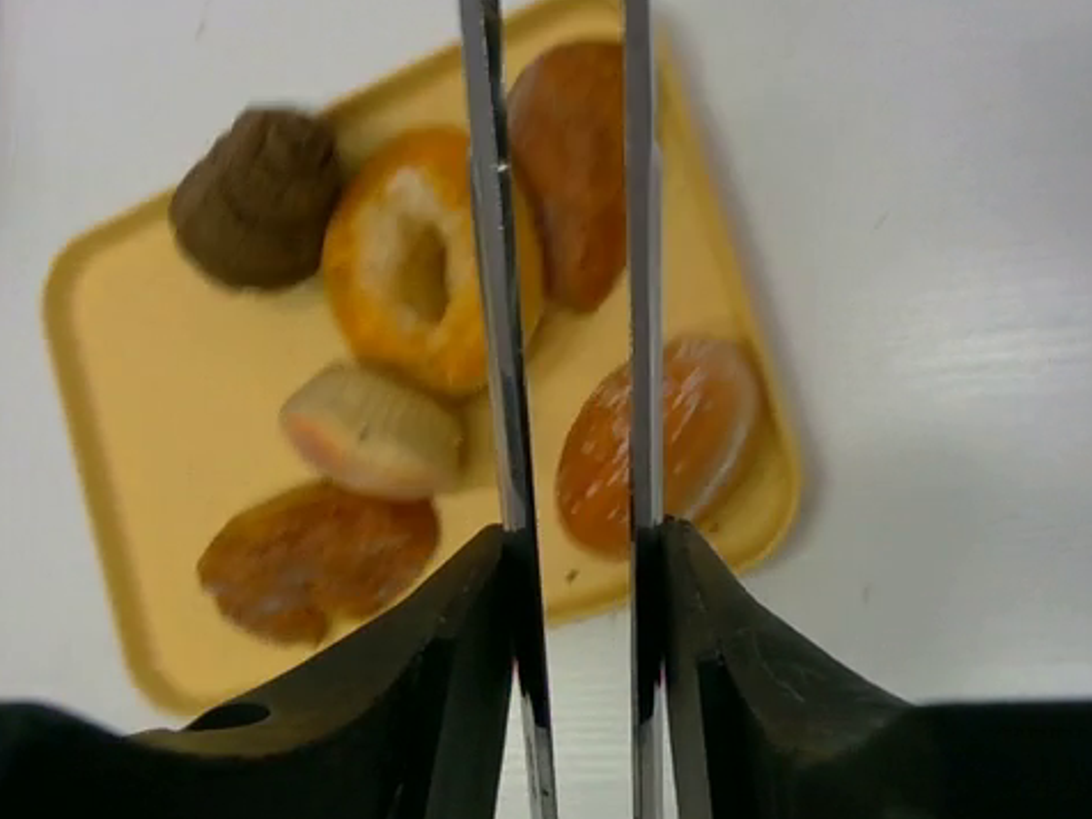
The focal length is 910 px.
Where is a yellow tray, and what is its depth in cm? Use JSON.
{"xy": [175, 368], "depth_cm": 39.7}
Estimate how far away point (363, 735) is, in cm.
6.7
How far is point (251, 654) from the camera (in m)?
0.385
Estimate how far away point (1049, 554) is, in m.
0.290
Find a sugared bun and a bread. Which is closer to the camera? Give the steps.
Sugared bun: at (712, 388), depth ≈ 28.7 cm
Bread: at (563, 115), depth ≈ 31.6 cm
Depths: 28.7 < 31.6
Closer to the camera: sugared bun
